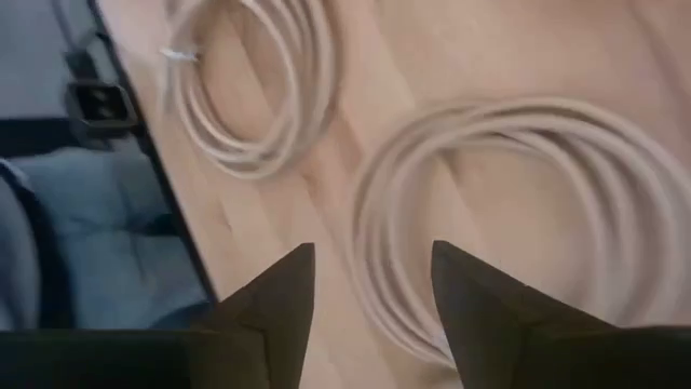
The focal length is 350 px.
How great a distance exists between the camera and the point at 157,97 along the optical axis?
1.036 ft

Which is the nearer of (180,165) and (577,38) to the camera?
(577,38)

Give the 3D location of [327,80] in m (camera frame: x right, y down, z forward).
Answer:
(-0.009, -0.070, 0.211)

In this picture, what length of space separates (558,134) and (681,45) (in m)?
0.047

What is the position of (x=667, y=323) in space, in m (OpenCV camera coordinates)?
(0.131, 0.051, 0.140)

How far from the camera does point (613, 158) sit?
143mm

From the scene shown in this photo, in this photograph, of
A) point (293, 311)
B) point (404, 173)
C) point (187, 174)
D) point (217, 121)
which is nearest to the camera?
point (293, 311)

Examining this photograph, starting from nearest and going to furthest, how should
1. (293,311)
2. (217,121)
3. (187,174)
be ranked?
(293,311)
(217,121)
(187,174)

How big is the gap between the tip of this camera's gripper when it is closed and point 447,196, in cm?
8.9

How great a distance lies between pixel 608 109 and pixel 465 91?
0.191ft

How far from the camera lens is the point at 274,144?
0.245 metres

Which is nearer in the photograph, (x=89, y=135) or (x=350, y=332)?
(x=350, y=332)

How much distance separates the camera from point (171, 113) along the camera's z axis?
0.309 metres

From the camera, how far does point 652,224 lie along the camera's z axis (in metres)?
0.139

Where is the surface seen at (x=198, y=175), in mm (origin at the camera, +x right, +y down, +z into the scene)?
(-125, -18, 303)

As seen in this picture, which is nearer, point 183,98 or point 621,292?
point 621,292

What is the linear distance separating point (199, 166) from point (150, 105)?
0.086 meters

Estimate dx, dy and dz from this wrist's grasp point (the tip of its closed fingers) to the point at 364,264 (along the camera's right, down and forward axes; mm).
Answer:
(3, 24, 112)

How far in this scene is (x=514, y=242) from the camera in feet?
0.555

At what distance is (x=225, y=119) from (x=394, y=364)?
8.41 inches

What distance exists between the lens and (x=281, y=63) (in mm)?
230

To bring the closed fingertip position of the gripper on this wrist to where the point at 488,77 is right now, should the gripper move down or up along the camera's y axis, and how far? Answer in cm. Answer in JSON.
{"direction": "up", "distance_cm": 7.4}

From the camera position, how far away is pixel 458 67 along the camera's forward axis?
17.0 cm

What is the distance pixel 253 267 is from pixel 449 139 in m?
0.186

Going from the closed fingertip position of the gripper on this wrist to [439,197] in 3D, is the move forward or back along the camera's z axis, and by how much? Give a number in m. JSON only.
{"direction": "forward", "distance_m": 0.077}

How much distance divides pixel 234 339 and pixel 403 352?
0.198 meters

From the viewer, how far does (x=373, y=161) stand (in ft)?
0.671
